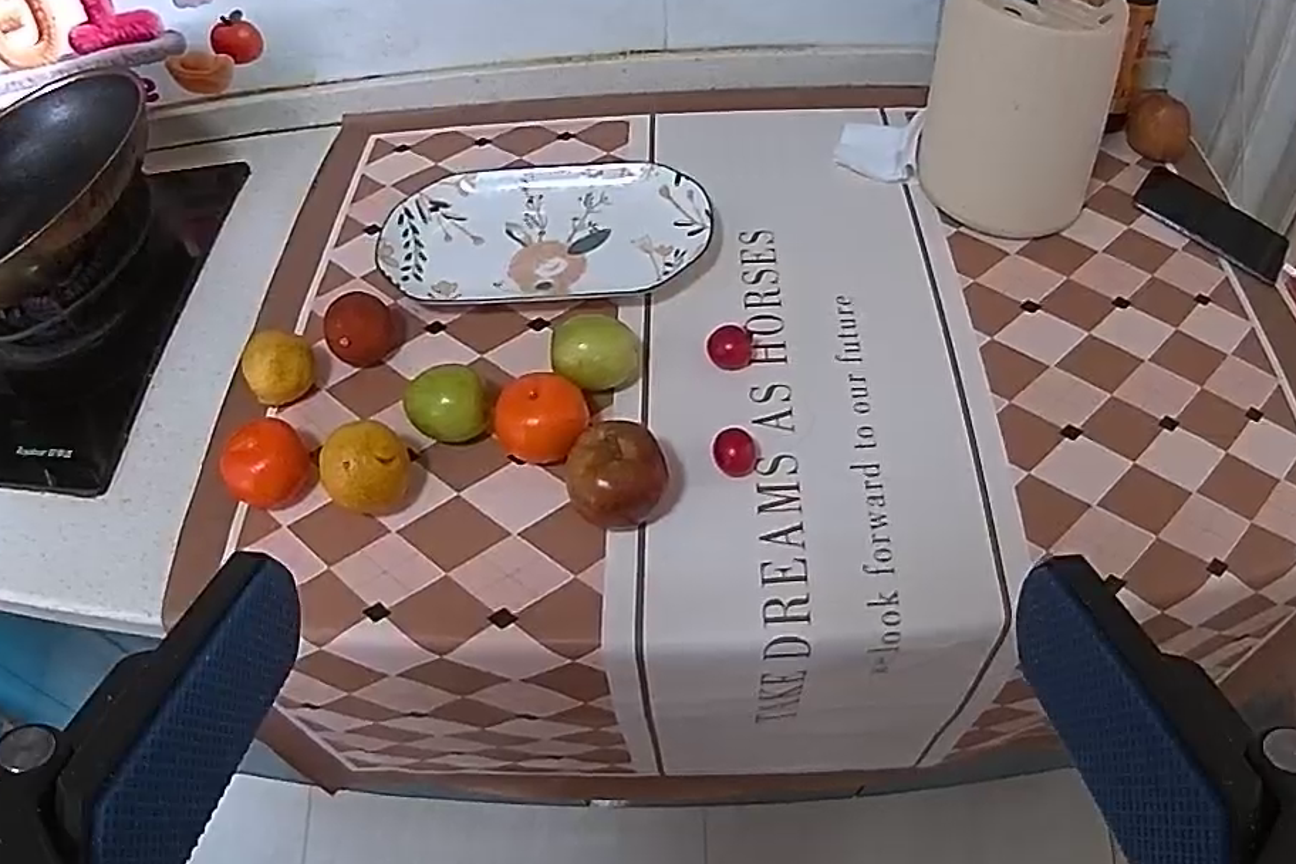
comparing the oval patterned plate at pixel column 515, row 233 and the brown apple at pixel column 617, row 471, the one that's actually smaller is the brown apple.
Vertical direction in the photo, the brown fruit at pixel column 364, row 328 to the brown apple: down.
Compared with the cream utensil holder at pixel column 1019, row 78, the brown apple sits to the left in the photo.
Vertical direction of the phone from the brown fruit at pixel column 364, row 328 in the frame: up
